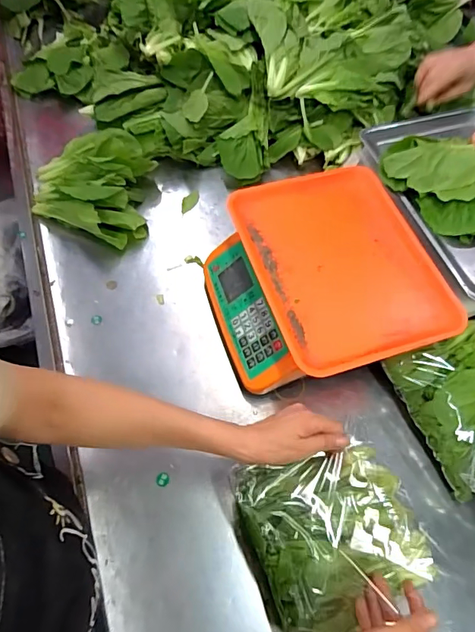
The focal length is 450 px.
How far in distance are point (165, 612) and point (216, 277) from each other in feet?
1.425

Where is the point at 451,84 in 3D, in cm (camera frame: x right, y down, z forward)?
(38.7, -41.8, 81.7)

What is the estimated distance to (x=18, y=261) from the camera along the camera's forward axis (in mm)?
979

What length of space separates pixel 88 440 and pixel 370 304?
0.382 meters

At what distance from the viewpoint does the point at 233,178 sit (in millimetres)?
846

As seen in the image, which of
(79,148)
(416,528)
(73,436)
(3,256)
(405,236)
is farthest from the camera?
(3,256)

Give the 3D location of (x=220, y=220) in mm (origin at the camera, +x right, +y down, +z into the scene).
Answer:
(-30, -167, 793)

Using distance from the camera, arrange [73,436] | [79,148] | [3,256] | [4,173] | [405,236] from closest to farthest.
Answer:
1. [73,436]
2. [405,236]
3. [79,148]
4. [3,256]
5. [4,173]

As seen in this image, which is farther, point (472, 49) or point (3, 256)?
point (3, 256)

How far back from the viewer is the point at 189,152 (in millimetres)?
834

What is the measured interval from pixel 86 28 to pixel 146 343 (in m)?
0.840

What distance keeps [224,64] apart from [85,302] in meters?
0.477

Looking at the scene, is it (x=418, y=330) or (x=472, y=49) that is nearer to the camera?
(x=418, y=330)

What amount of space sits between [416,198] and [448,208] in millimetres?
48

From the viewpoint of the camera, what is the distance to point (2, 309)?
94.2 cm

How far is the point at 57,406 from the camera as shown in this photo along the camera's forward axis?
439mm

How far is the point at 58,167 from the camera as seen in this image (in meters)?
0.803

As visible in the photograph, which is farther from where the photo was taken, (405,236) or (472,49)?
(472,49)

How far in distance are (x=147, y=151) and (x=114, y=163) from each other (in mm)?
103

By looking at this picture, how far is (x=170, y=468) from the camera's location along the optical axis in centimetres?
58.5

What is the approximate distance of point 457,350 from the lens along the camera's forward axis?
2.019ft

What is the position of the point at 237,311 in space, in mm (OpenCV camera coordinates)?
(-1, -7, 649)

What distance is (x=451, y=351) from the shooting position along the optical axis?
2.012 ft
